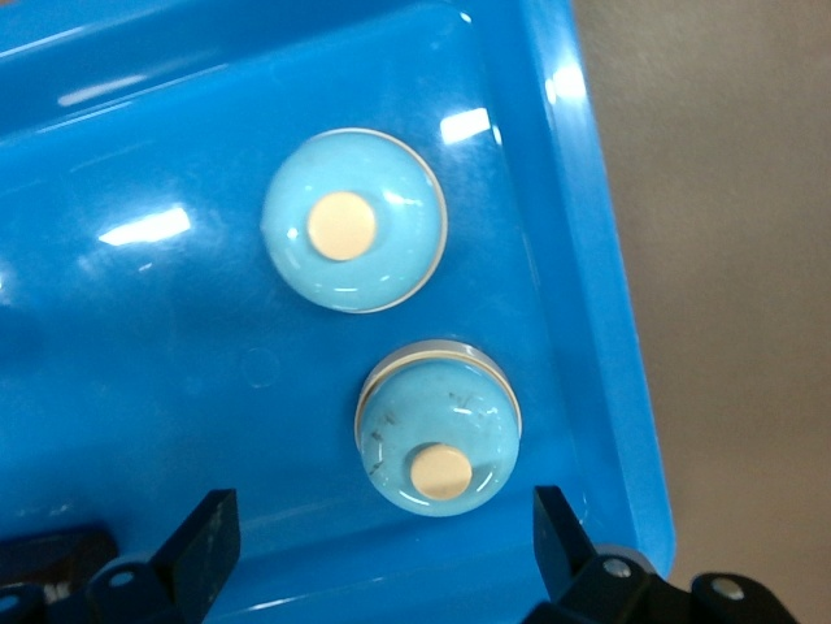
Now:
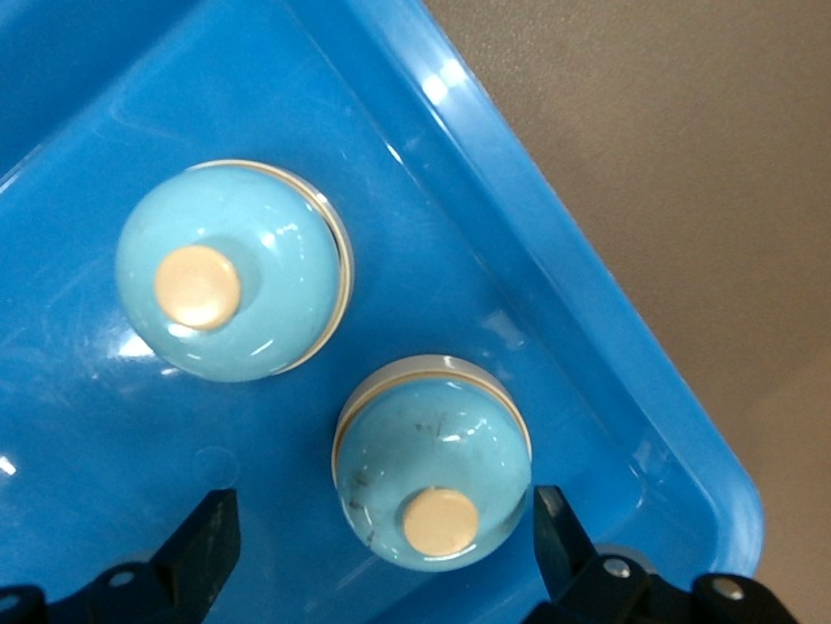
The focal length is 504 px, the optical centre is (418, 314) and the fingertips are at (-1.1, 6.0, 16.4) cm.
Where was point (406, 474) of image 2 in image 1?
[428, 426]
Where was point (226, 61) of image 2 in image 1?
[411, 56]
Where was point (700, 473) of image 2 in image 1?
[639, 513]
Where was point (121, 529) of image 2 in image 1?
[163, 389]
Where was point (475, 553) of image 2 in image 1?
[456, 506]
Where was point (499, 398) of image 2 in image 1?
[510, 397]
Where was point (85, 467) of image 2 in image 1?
[155, 327]
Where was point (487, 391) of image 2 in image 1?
[504, 389]
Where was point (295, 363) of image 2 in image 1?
[367, 310]
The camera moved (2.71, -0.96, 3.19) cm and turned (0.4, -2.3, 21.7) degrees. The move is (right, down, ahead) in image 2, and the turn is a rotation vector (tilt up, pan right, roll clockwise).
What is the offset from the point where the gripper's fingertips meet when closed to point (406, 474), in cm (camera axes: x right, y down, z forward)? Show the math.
Same point in image 1: (428, 426)
Lens distortion: small
Corrected for the turn = (428, 426) rotated by (-0.4, 2.3, -21.7) degrees = (489, 414)
Shift in x = 489 - 406 = 83 px
Pixels from centre = 489 - 418 = 71 px
Depth = (focal length · move right - pixels from centre · move ahead) / shift = (504 · 2.71 - 71 · 3.19) / 83 = (1365.84 - 226.49) / 83 = 1139.35 / 83 = 13.7 cm
Right of the camera = (x - centre x) · depth / focal length = (406 - 418) · 13.7 / 504 = -0.3 cm
Down from the camera = (y - centre y) · depth / focal length = (474 - 314) · 13.7 / 504 = 4.3 cm
From the fingertips = (right, down, depth) - fingertips = (-0.3, 4.3, 13.7) - (-1.1, 6.0, 16.4) = (0.8, -1.7, -2.7) cm
Between the fingers? no
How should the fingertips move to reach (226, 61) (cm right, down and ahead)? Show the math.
Same point in image 1: (411, 56)
Lens distortion: small
Corrected for the turn = (411, 56) rotated by (-0.4, 2.3, -21.7) degrees = (337, 78)
Shift in x = 337 - 226 = 111 px
Pixels from centre = 337 - 418 = -81 px
Depth = (focal length · move right - pixels from centre · move ahead) / shift = (504 · 2.71 - (-81) · 3.19) / 111 = (1365.84 - (-258.39)) / 111 = 1624.23 / 111 = 14.6 cm
Right of the camera = (x - centre x) · depth / focal length = (226 - 418) · 14.6 / 504 = -5.6 cm
Down from the camera = (y - centre y) · depth / focal length = (61 - 314) · 14.6 / 504 = -7.3 cm
From the fingertips = (right, down, depth) - fingertips = (-5.6, -7.3, 14.6) - (-1.1, 6.0, 16.4) = (-4.5, -13.3, -1.8) cm
Between the fingers? no
